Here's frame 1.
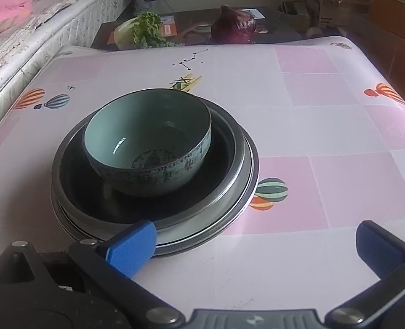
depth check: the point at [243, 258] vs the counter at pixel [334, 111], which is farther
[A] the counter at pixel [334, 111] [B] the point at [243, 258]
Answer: A
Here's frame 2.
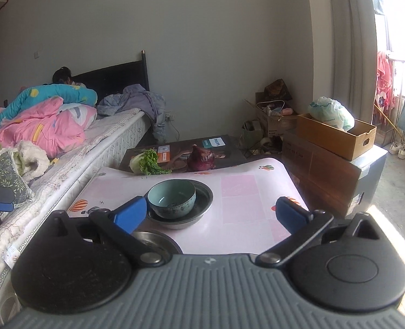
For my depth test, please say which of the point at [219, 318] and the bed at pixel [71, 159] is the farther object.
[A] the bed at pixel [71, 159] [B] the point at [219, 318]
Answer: A
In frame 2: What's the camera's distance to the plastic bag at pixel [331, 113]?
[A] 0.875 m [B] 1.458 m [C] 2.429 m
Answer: A
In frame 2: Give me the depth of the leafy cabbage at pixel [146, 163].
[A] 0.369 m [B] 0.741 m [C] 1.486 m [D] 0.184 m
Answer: B
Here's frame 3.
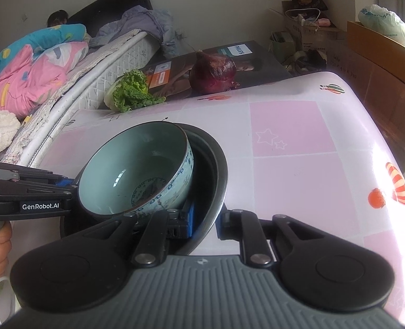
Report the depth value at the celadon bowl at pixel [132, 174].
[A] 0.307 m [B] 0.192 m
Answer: B
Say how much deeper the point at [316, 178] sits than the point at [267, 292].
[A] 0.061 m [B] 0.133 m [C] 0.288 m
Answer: B
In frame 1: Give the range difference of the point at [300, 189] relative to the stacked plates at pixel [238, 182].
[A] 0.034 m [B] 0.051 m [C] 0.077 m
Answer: B
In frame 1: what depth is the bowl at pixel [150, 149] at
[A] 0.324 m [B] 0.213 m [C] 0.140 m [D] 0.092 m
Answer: A
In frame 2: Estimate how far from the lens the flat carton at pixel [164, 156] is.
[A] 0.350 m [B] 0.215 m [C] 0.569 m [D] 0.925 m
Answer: D
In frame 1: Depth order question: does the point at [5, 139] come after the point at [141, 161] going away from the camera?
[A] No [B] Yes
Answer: B
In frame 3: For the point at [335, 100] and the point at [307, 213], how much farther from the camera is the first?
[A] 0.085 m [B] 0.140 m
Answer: A
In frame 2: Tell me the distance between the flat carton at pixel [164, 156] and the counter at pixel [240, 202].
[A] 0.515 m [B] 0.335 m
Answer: A
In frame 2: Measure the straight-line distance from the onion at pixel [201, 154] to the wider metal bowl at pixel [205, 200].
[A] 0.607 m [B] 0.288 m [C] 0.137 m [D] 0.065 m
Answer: B
